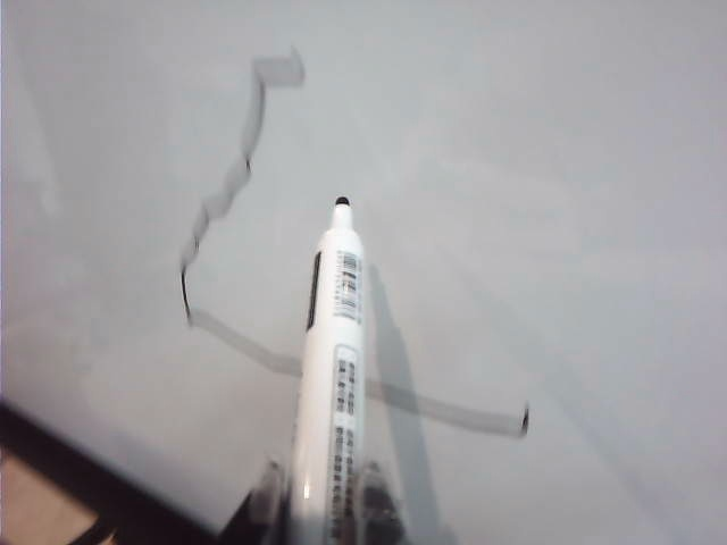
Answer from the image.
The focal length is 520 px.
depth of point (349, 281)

135mm

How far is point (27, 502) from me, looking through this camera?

449mm

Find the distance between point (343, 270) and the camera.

137mm

